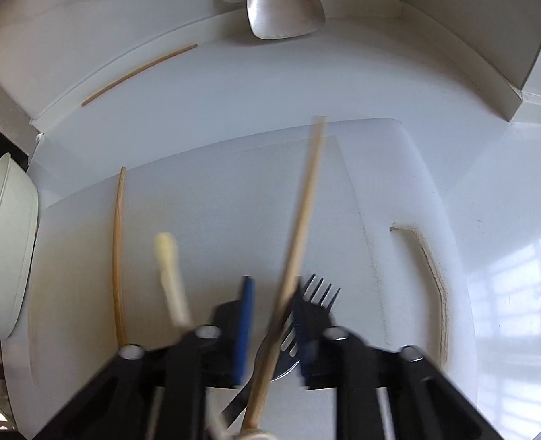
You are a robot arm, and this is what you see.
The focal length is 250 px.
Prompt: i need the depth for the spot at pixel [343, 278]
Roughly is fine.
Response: About 13 cm

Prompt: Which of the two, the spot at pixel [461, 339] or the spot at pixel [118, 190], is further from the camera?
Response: The spot at pixel [118, 190]

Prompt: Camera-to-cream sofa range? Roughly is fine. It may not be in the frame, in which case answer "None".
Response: None

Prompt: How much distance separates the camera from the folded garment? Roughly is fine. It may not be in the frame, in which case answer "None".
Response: None

